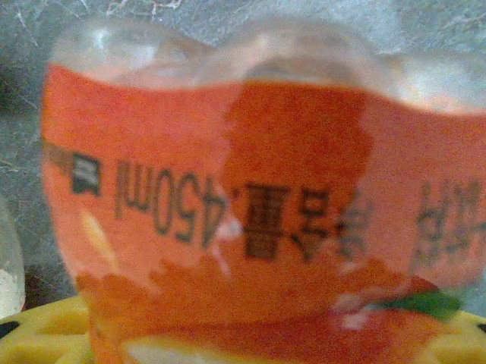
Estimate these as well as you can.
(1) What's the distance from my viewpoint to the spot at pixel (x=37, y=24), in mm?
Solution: 80
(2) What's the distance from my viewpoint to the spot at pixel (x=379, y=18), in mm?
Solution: 71
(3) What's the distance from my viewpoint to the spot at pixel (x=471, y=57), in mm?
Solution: 71
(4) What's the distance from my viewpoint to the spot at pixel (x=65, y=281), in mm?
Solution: 108
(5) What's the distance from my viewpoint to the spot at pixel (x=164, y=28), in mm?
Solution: 77
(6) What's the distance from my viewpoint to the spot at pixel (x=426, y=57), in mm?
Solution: 72
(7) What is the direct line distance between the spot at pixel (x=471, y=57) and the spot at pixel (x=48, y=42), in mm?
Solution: 110
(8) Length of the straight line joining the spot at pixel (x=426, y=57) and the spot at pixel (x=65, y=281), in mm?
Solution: 135
